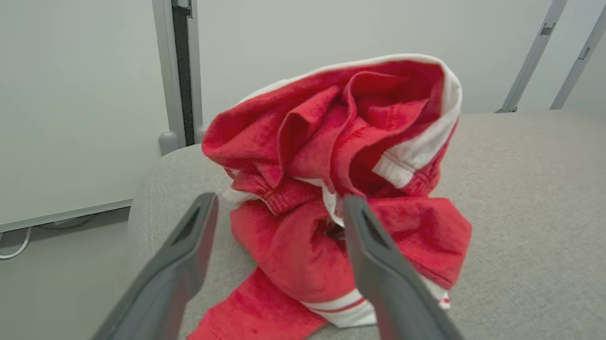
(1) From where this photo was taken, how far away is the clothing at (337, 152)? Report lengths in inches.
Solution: 6.4 inches
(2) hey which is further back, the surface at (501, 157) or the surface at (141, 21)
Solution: the surface at (141, 21)
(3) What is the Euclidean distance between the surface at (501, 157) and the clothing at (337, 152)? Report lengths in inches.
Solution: 15.6 inches
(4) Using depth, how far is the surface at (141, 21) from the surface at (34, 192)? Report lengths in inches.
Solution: 16.1 inches
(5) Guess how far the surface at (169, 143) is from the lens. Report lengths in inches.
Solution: 27.0 inches
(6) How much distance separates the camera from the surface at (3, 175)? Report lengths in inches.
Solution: 22.0 inches
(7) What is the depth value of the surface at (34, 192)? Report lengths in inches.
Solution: 23.7 inches
